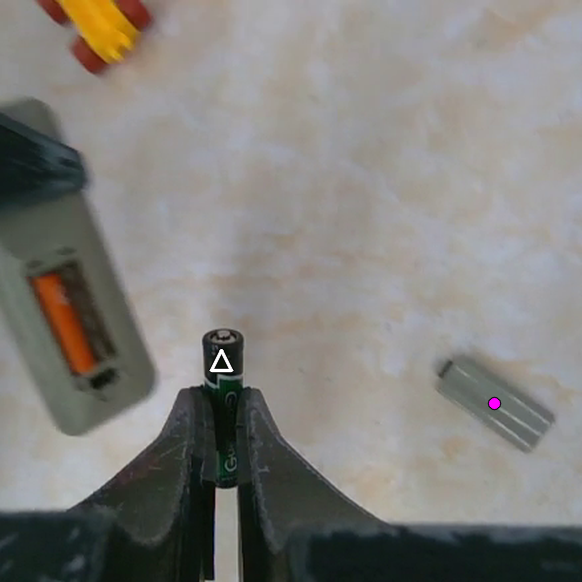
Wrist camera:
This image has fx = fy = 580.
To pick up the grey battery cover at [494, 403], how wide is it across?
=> 25 mm
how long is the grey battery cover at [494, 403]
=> 60 mm
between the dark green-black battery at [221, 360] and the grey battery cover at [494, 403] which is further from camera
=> the grey battery cover
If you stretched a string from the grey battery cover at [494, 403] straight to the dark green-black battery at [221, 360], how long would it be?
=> 216 mm
